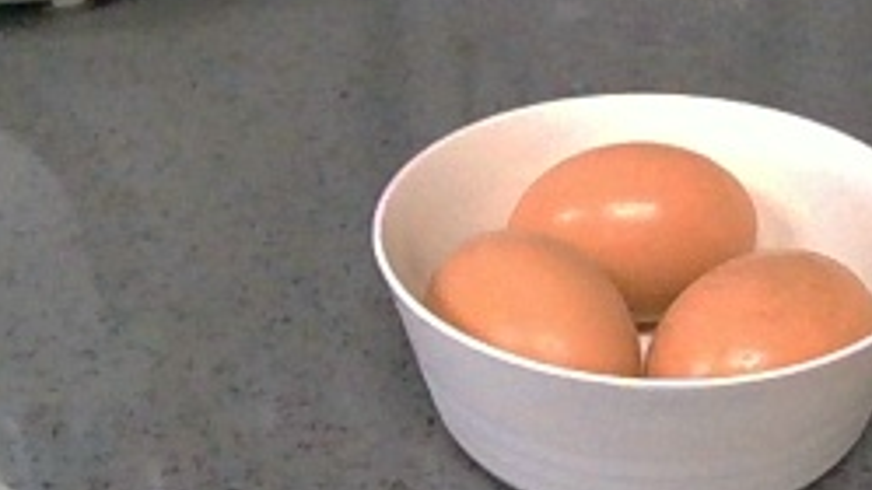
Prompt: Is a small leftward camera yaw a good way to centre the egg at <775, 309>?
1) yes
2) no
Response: 2

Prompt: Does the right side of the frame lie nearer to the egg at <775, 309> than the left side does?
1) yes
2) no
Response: 1

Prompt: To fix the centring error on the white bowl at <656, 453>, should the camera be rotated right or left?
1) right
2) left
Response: 1

